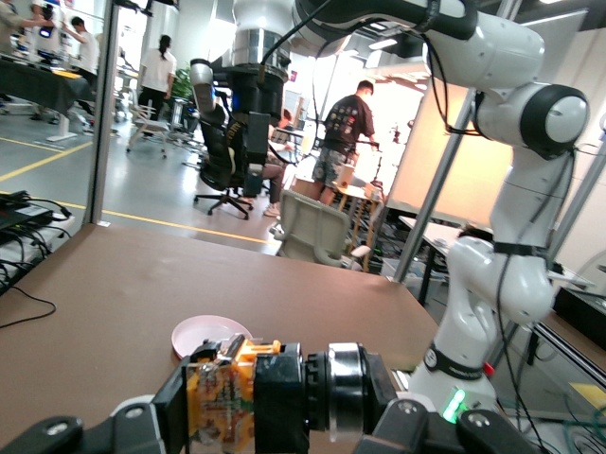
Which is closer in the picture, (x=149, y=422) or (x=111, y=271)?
(x=149, y=422)

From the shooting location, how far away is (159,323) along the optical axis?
871 millimetres

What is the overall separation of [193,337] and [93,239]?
22.22 inches

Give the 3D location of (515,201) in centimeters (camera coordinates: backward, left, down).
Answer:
(-67.1, -38.6, -5.4)

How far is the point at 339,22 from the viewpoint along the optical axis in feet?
1.582

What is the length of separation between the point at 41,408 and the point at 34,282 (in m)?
0.402

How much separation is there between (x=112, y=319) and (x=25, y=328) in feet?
0.524

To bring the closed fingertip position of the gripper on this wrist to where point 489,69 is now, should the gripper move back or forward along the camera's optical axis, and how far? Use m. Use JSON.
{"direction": "forward", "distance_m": 0.388}

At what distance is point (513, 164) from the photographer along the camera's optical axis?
667 mm

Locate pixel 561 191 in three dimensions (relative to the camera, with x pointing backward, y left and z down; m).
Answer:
(-0.638, -0.448, -0.070)

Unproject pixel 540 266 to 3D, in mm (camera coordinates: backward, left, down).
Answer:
(-685, -441, 66)

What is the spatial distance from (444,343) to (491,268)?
21.1cm

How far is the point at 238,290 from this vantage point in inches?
43.99

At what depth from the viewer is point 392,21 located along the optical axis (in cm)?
47.9

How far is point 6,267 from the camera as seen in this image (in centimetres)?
89.3

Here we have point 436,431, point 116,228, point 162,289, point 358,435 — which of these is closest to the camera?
point 436,431

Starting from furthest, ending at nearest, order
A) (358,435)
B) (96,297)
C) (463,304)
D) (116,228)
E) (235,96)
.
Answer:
(116,228) → (96,297) → (463,304) → (235,96) → (358,435)

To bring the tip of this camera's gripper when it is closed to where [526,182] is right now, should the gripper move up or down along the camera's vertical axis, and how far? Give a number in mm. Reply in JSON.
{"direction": "up", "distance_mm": 150}

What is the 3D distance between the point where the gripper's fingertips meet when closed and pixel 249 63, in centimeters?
45.9

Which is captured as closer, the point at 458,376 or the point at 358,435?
the point at 358,435

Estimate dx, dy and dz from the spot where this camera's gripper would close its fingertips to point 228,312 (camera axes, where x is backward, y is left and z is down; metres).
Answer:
(-0.829, 0.199, 0.159)

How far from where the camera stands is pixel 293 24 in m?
0.538

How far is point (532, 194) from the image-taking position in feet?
2.126

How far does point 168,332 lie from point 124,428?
2.672 ft

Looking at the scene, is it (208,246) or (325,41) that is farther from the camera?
(208,246)

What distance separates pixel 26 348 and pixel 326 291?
2.750 ft

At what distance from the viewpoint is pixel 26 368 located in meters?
0.656
